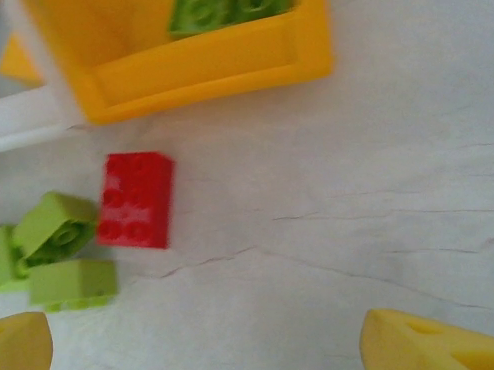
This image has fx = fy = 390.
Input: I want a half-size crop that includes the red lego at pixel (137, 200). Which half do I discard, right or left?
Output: right
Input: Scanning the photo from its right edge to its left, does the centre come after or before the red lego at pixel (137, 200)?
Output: before
